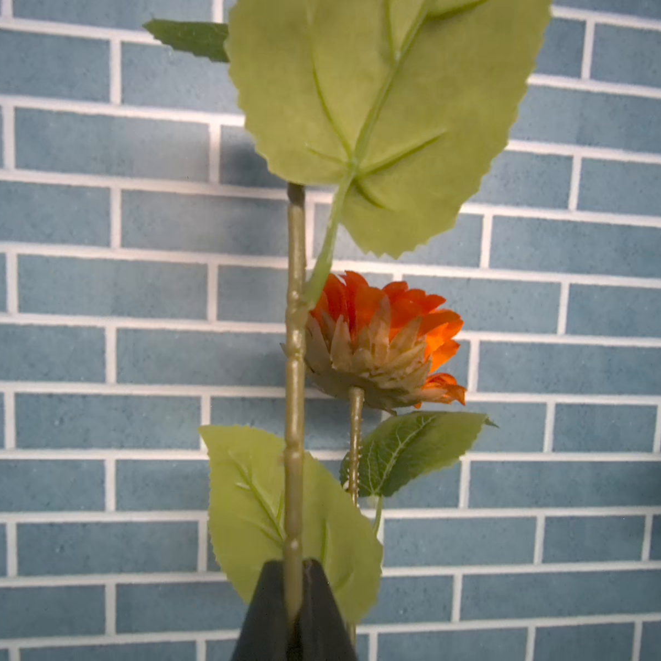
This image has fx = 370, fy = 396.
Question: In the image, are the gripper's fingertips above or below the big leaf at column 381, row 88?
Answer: below

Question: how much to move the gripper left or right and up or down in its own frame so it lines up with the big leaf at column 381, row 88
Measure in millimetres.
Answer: 18 mm to the right / 99 mm up

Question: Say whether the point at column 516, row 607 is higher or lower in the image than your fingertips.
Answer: lower

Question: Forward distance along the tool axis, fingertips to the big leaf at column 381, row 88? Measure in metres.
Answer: 0.027 m

